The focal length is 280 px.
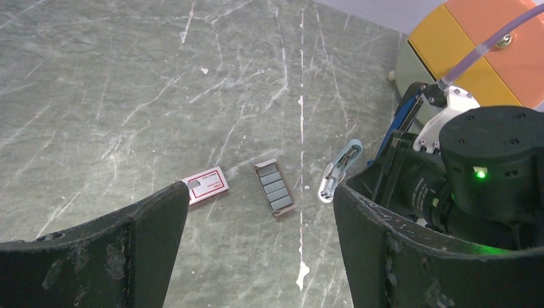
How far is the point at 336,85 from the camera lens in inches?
21.92

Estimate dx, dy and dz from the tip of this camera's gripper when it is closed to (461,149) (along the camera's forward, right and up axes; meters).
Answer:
(0.030, 0.130, 0.022)

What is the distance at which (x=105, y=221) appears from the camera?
0.295ft

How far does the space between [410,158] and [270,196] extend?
211 millimetres

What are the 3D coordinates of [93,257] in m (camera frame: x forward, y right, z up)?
(0.069, -0.045, -0.026)

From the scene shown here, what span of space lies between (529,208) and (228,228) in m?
0.315

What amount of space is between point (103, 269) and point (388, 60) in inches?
27.49

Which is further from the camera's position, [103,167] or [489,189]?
[103,167]

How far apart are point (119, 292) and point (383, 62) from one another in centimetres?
68.1

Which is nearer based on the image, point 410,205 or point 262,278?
point 410,205

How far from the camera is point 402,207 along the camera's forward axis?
287 millimetres

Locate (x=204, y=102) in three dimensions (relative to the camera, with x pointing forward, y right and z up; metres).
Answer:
(0.447, -0.108, 0.086)

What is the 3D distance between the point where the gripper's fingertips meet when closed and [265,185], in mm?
276

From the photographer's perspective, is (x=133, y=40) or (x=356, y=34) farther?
(x=356, y=34)

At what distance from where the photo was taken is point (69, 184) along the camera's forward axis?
0.344m

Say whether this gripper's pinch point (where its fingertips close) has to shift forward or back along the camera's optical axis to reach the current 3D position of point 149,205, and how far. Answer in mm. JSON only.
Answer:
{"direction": "back", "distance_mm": 44}

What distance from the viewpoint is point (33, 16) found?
41.0 cm

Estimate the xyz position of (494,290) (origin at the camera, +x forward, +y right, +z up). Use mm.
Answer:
(47, 39, -23)

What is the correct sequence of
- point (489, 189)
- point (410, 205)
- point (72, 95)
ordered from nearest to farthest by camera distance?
point (489, 189) < point (410, 205) < point (72, 95)

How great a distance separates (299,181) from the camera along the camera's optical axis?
45.0 centimetres

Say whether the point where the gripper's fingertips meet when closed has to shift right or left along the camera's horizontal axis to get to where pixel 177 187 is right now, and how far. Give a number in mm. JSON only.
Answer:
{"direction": "left", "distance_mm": 39}

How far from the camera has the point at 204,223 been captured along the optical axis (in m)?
0.378

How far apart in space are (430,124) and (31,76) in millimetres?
505

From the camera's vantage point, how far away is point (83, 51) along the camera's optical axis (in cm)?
41.4

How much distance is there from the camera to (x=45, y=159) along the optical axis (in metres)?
0.345

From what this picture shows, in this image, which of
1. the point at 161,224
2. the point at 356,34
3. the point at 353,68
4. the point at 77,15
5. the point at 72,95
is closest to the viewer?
the point at 161,224

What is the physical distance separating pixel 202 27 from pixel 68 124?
277mm
